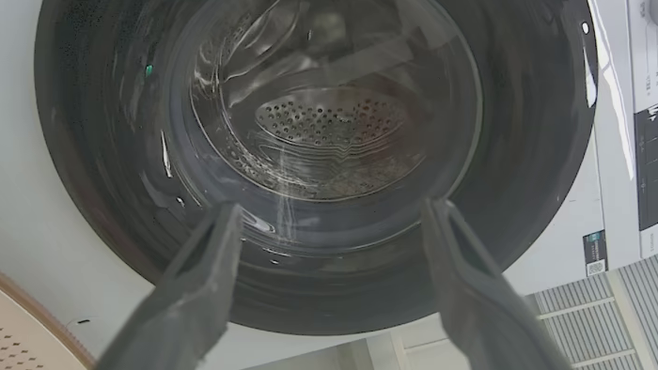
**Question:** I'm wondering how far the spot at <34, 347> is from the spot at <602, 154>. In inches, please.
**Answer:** ~24.8 inches.

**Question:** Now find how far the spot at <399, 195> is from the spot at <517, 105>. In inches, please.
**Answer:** ~6.6 inches.

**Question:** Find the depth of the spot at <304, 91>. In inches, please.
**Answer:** ~18.9 inches.

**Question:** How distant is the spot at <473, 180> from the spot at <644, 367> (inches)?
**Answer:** ~64.1 inches.

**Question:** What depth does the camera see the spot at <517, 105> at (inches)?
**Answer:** ~16.1 inches.

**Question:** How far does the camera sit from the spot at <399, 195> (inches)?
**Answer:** ~20.6 inches.

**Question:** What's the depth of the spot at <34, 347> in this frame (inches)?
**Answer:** ~19.7 inches.

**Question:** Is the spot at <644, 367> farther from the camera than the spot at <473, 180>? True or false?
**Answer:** True.

